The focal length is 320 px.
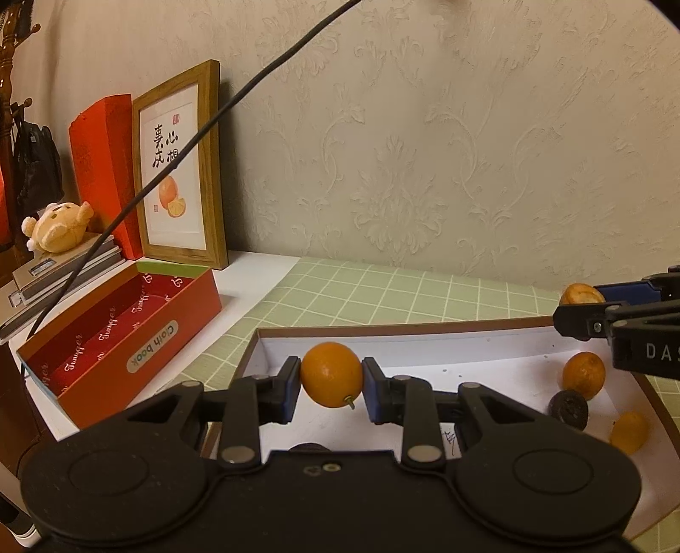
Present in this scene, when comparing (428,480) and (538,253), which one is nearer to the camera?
(428,480)

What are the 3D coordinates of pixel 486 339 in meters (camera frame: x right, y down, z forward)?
(0.136, 0.045, 0.257)

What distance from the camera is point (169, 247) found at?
0.547 meters

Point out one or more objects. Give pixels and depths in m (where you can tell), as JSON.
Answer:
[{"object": "dark round fruit", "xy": [567, 406], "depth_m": 0.177}, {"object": "white tray", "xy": [426, 340], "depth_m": 0.262}, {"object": "open red box", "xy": [123, 336]}, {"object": "green checked mat", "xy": [382, 292], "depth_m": 0.381}]

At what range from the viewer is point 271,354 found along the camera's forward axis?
0.925ft

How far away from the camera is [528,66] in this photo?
0.258 m

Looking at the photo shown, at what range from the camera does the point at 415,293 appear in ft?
1.228

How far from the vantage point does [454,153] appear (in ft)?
1.178

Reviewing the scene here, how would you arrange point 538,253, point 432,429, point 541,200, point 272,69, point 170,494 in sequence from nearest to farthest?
1. point 170,494
2. point 432,429
3. point 272,69
4. point 541,200
5. point 538,253

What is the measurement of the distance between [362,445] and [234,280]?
33.2cm

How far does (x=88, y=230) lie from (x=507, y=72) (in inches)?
36.48

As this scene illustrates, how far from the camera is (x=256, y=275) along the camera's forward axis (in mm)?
468

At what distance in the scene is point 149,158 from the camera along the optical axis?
50.1 centimetres

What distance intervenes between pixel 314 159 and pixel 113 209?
0.465 m

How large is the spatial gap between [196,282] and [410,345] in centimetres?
24.4

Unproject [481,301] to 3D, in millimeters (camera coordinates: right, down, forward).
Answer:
(174, 16, 345)

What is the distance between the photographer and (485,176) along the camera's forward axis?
35.6 centimetres

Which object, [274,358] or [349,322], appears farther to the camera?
[349,322]
